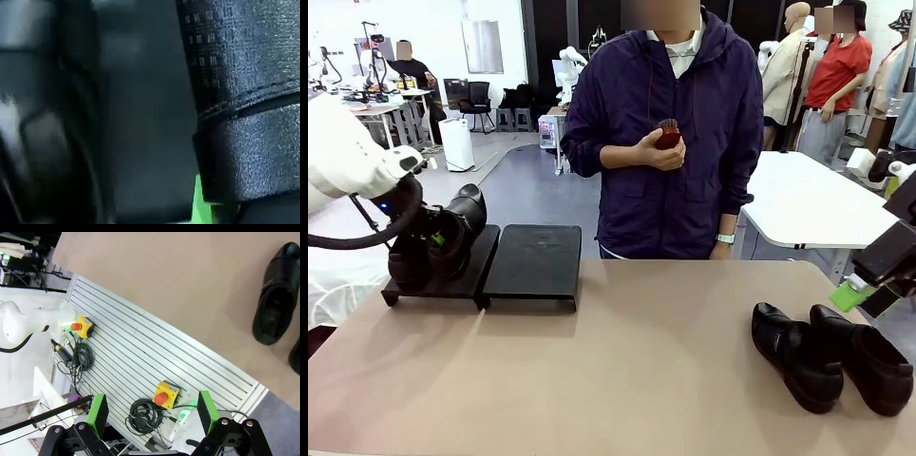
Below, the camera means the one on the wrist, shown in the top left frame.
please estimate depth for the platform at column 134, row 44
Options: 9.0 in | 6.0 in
9.0 in

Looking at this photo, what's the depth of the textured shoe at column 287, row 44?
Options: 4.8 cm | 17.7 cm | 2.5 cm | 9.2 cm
9.2 cm

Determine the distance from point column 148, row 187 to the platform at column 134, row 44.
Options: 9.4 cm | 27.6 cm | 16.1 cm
9.4 cm

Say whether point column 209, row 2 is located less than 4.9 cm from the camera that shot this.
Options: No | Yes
No

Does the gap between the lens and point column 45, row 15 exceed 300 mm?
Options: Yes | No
No

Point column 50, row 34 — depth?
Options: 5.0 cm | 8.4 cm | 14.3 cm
14.3 cm

